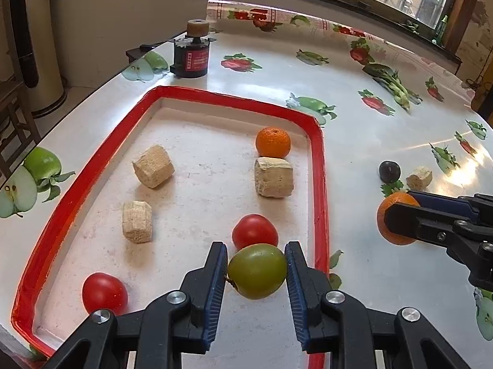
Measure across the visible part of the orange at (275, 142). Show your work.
Real span ≈ 3.6 cm
Opposite edges: (255, 141), (291, 143)
Span in the image = √((291 − 255)² + (143 − 141)²) = 36 px
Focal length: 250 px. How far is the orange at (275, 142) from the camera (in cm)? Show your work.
Depth = focal length × real span ÷ span in the image = 250 × 3.6 ÷ 36 = 25.0 cm
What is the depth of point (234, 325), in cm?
15.6
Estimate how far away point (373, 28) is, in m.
1.083
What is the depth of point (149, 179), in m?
0.204
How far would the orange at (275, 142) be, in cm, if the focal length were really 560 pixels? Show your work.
Depth = focal length × real span ÷ span in the image = 560 × 3.6 ÷ 36 = 56.0 cm
